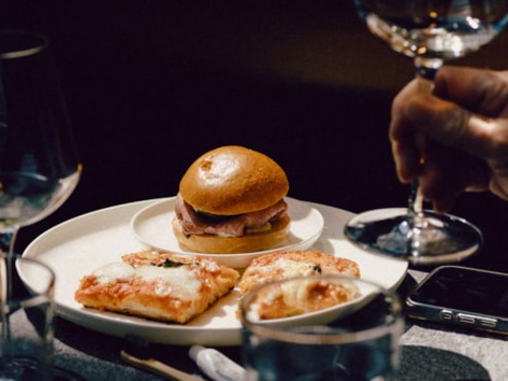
Determine whether the white plate at <120, 239> is positioned at a distance of less than 220 cm from the camera.
=> Yep
What distance separates the empty wine glass at <431, 16> from the camera in cm? Roughly is fine.
=> It's 78 cm away.
The small white dish at <167, 241>: more than 40 cm from the lens or not?
=> Yep
Estimate the real-world distance between the small white dish at <167, 241> and the empty wine glass at <431, 16>. (in cm) Roughly is fine.
=> 26 cm or so.
How far does the camera sit from the spot at <26, 325> in cm? Roughly is fine.
=> Its depth is about 72 cm.
Measure how much further back the spot at <303, 132> is relative to the spot at <3, 199>. (in cm) Roughly is fine.
=> 31 cm more distance.
What's the straight distance from the white plate at <120, 239> over to the spot at <3, 199> in cm? Roughly is fine.
=> Just about 24 cm.
Which is at less depth: the focaccia square at <157, 285> or the spot at <243, 117>?
=> The focaccia square at <157, 285> is closest.
